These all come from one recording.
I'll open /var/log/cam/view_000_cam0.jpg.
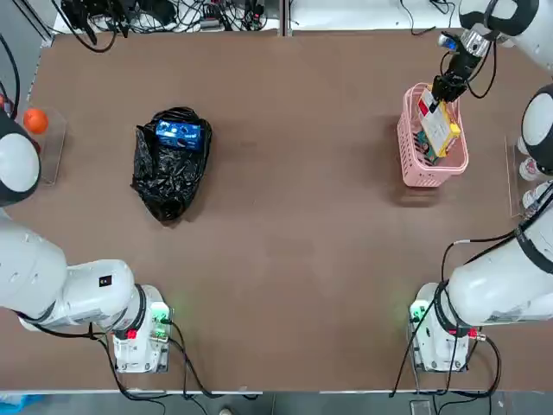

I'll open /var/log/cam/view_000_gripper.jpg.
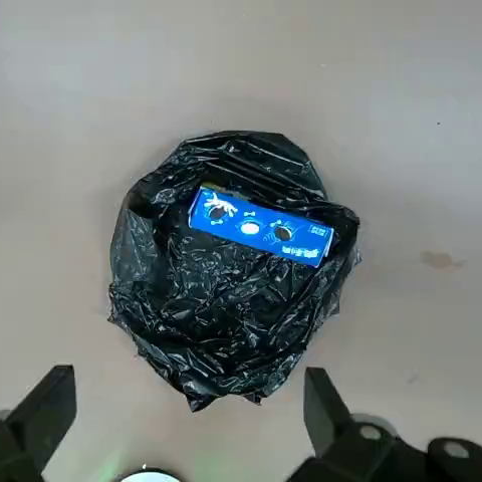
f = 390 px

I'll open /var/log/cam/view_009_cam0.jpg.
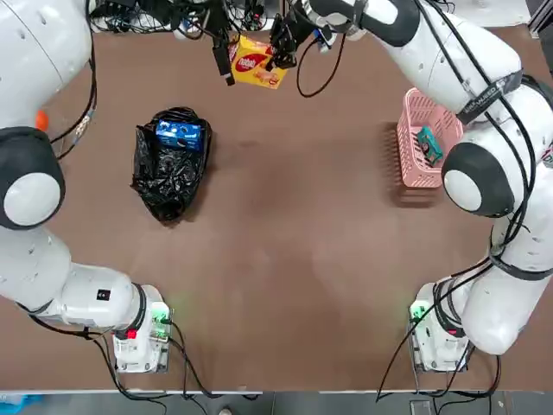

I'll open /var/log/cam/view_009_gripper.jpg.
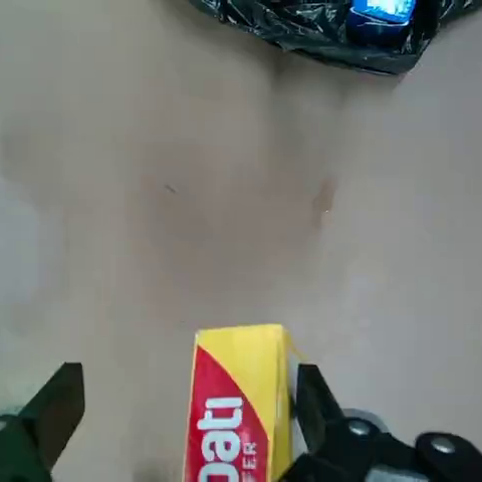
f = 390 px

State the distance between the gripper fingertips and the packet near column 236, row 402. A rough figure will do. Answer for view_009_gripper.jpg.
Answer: 3 cm.
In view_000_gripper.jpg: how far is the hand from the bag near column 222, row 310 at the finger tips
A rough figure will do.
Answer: Approximately 42 cm.
